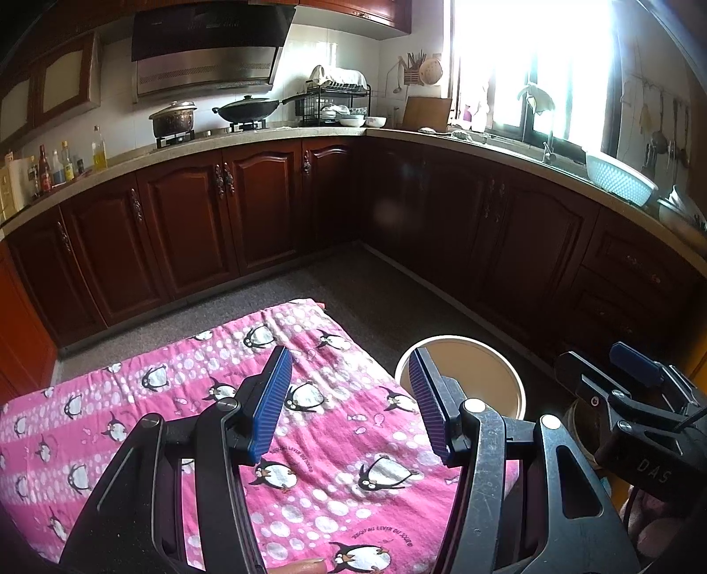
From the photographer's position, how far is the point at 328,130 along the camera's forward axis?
4.026ft

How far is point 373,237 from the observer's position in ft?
5.453

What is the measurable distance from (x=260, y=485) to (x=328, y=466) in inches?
3.22

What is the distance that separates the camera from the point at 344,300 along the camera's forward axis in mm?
1374

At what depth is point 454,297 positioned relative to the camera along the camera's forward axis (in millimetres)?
1305

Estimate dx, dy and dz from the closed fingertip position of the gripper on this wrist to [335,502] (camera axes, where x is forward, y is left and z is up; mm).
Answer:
(91, 16, -189)

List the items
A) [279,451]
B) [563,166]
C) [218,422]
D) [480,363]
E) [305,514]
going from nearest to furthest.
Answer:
[218,422] → [305,514] → [279,451] → [480,363] → [563,166]

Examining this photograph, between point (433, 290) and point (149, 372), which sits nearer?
point (149, 372)

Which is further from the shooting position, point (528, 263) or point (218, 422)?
point (528, 263)

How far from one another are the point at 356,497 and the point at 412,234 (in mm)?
1317

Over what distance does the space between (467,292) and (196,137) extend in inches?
62.76

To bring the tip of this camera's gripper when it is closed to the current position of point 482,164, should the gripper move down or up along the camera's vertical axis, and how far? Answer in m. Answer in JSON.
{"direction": "up", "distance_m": 0.538}

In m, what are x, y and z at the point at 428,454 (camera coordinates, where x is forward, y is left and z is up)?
(0.249, -0.086, -0.180)

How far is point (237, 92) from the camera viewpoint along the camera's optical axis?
1.258 m

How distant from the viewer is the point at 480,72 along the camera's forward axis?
48.07 inches

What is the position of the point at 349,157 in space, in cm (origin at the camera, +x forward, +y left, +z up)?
(141.2, 0.3, 74.2)

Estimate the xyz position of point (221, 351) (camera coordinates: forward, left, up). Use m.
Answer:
(0.391, 0.204, -0.098)

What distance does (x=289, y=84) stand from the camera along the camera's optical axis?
1.413m

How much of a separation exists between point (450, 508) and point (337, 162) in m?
1.513

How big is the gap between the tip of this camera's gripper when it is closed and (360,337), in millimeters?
1051

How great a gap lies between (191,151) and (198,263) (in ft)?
1.771

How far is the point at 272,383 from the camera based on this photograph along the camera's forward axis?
0.096 m

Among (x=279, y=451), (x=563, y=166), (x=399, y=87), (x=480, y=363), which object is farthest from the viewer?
(x=399, y=87)

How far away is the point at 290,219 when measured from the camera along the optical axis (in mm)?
1391

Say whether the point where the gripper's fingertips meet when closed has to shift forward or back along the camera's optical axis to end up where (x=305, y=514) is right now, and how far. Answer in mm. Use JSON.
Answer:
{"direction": "forward", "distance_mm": 78}

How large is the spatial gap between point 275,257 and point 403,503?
1391 mm

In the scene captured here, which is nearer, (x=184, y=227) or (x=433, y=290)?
(x=184, y=227)
